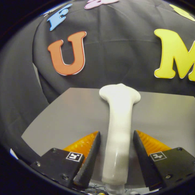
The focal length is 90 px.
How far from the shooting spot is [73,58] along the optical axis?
442 mm

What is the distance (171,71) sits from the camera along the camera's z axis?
11.38 inches

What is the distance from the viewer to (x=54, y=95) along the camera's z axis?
70.3 cm

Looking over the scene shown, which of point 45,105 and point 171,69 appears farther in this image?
point 45,105

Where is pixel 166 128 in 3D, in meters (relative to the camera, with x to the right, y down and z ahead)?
(0.122, 0.067, 0.112)

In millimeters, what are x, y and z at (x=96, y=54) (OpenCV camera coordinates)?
(-16, -248, 388)

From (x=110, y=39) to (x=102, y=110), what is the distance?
14.70 inches

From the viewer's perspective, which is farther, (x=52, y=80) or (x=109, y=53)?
(x=52, y=80)

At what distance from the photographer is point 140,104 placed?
0.615 ft

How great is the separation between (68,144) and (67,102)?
14.8 centimetres

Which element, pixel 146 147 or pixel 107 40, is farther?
pixel 107 40

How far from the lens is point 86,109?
20.7cm

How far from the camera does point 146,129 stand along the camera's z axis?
127mm

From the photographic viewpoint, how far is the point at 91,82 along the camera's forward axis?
496 mm

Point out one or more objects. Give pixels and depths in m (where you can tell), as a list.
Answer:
- black cloth wall (118, 54): 0.357 m
- white garment steamer (119, 127)
- grey table (172, 116): 0.129 m

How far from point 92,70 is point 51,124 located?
1.208 feet

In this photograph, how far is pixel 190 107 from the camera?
0.127 m

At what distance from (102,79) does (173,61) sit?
383 mm
